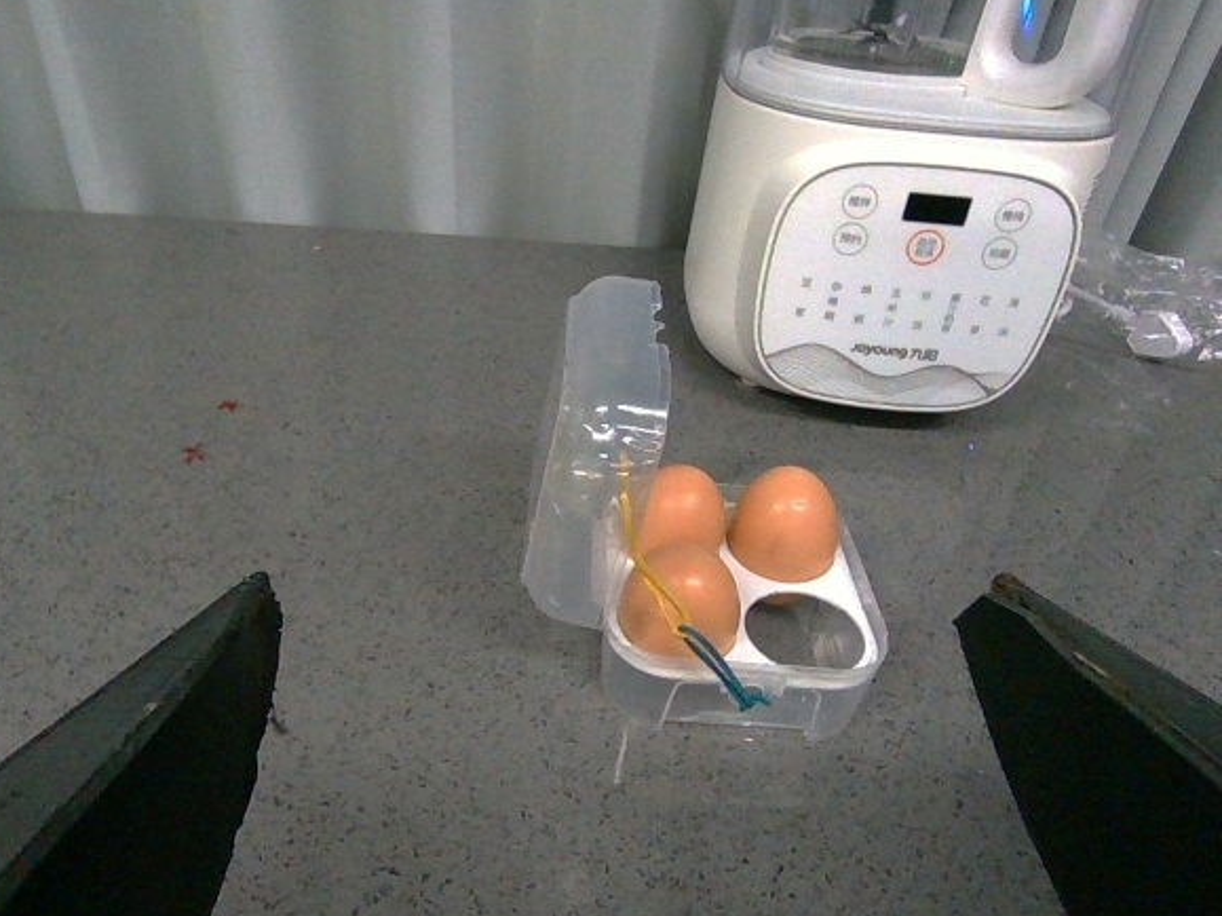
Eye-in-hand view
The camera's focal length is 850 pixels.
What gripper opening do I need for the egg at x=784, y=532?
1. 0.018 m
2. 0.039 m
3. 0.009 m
2. 0.039 m
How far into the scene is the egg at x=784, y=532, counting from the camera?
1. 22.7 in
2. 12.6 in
2. 12.6 in
